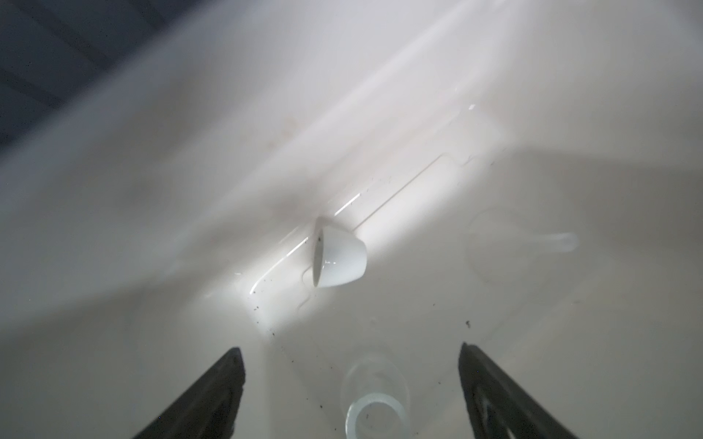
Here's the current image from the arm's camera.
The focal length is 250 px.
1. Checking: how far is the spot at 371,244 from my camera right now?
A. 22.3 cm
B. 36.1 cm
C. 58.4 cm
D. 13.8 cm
A
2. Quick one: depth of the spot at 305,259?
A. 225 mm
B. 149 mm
A
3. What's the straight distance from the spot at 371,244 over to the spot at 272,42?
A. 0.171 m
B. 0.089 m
A
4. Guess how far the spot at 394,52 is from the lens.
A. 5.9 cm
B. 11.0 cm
B
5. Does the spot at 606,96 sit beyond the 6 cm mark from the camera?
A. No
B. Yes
B
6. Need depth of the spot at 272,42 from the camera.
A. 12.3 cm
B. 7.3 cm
B
